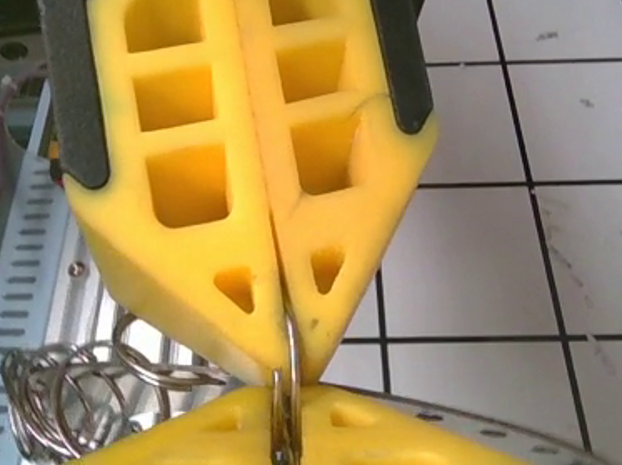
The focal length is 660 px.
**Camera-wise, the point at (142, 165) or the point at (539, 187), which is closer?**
the point at (142, 165)

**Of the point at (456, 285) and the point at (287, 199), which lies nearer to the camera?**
the point at (287, 199)

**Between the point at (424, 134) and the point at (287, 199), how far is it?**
approximately 0.022m

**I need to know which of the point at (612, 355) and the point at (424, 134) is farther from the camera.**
the point at (612, 355)

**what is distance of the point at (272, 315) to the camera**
approximately 0.085m

